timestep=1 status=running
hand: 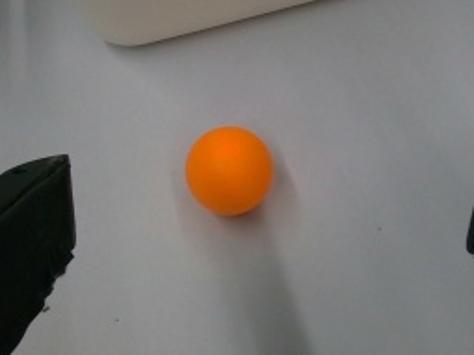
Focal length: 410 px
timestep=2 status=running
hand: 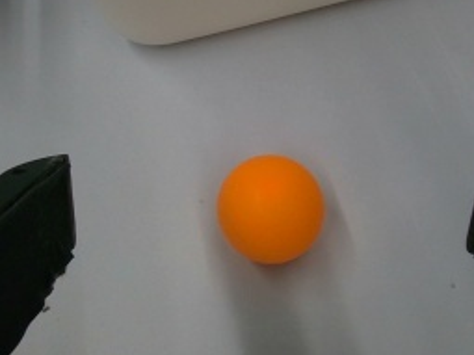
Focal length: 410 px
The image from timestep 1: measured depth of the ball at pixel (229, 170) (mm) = 169
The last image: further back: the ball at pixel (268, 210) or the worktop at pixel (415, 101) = worktop
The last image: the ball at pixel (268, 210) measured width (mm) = 39
